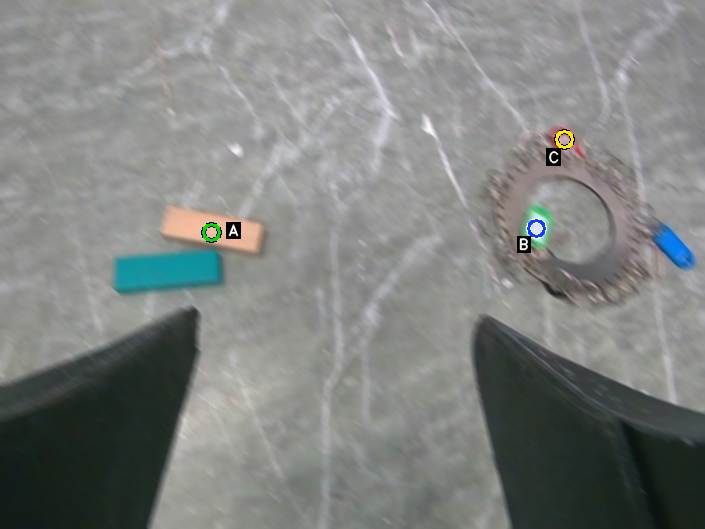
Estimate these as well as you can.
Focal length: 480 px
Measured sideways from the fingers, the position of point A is 106 mm to the left.
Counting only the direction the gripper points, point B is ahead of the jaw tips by 210 mm.
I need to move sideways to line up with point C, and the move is 207 mm to the right.
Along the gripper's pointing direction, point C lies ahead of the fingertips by 306 mm.
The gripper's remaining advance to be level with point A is 173 mm.
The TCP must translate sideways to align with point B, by 165 mm to the right.
